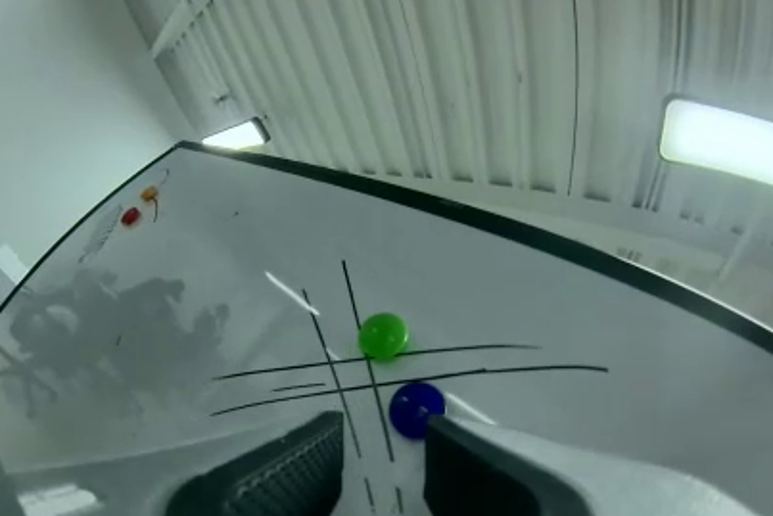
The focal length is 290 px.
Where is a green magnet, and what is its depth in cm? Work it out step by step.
Location: (384, 336)
Edge pixels: (357, 337), (407, 337)
Span in the image = 407 - 357 = 50 px
Actual span ≈ 2.9 cm
Depth = focal length * actual span / span in the image = 290 * 2.9 / 50 = 16.8 cm
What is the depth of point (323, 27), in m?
1.372
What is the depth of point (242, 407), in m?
0.156
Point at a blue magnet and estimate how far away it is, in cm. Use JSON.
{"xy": [417, 405], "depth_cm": 14.0}
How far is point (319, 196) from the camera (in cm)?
27.9
